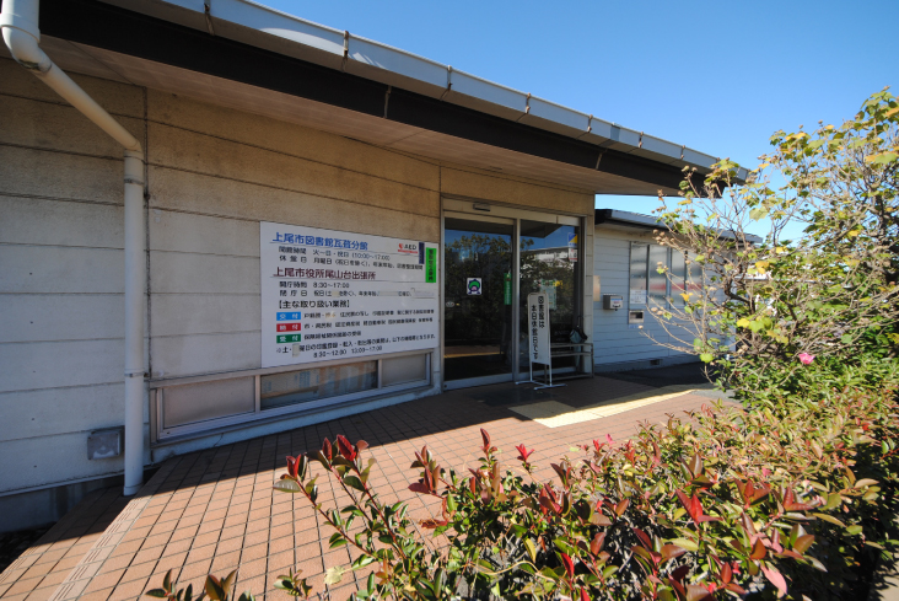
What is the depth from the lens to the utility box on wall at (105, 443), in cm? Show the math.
Edges: (86, 443), (123, 443)
Real size across the line of sight ≈ 32.3 cm
Size in the image = 123 − 86 = 37 px
Focal length ≈ 380 px
Depth = focal length × real size / size in the image = 380 × 32.3 / 37 = 331.7 cm
